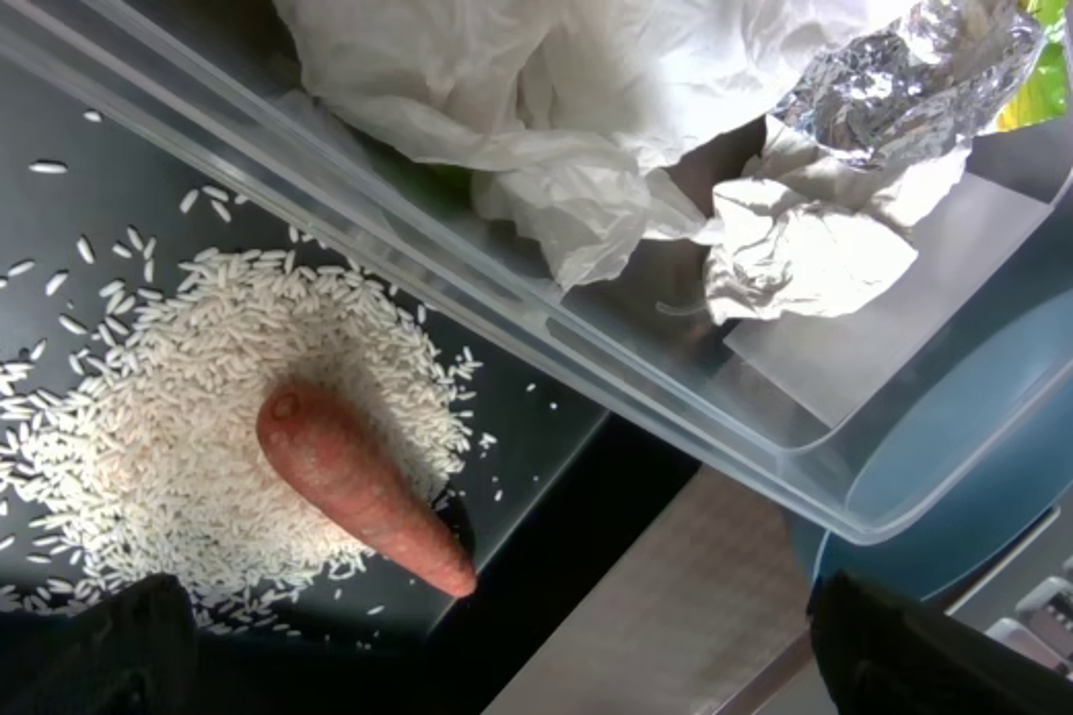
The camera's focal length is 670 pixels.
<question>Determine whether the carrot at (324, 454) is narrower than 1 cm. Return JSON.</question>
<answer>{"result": false}</answer>
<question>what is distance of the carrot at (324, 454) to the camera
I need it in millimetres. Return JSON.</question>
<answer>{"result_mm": 181}</answer>
